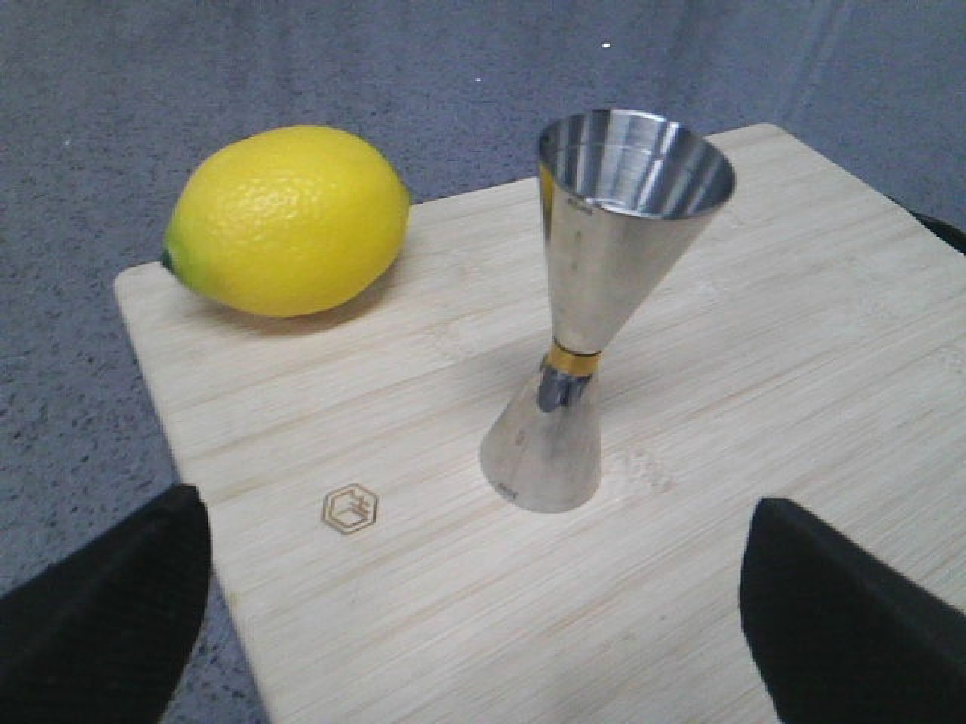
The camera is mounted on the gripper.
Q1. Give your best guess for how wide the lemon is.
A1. 7.6 cm

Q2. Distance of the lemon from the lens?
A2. 24.3 cm

